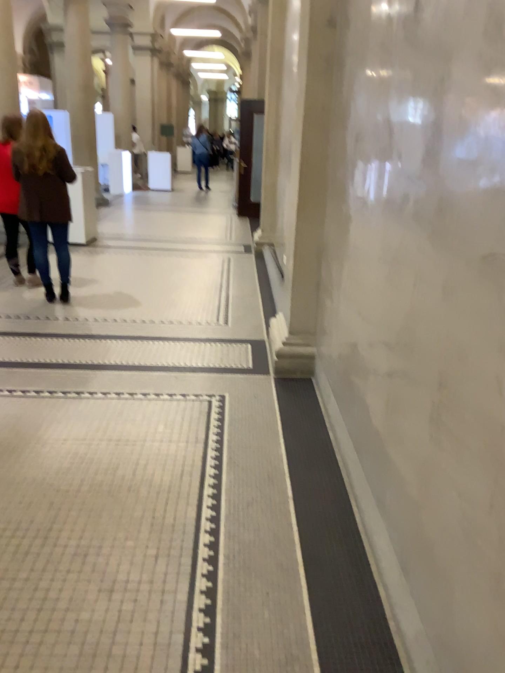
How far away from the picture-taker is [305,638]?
181 centimetres

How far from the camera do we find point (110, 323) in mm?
4668

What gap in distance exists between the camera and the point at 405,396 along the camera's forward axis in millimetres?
1781

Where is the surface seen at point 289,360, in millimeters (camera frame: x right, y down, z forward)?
(244, 175, 3826)

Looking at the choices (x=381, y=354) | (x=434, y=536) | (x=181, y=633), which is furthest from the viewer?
(x=381, y=354)

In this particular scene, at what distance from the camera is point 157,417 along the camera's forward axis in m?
3.20

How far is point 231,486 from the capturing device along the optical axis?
8.51 feet

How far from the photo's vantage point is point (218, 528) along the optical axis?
91.0 inches

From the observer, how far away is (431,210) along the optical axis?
5.17ft

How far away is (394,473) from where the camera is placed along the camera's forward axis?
186cm

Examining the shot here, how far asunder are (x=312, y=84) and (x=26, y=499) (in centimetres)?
266

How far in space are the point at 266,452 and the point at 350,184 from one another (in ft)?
4.58

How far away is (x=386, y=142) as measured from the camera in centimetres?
204

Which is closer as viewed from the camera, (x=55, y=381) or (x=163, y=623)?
(x=163, y=623)

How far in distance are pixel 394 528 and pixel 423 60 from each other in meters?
1.47

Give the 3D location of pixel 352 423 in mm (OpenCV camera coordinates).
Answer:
(437, 392, 2480)

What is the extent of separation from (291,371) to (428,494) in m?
2.28

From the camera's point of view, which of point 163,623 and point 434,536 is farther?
point 163,623

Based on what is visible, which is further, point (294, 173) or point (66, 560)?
point (294, 173)

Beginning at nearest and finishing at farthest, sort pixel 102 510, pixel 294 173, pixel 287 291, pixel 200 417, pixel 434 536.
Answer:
pixel 434 536
pixel 102 510
pixel 200 417
pixel 294 173
pixel 287 291

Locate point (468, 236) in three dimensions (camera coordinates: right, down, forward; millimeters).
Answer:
(511, -233, 1337)

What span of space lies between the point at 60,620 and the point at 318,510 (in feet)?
3.63

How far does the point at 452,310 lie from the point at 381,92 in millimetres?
1113
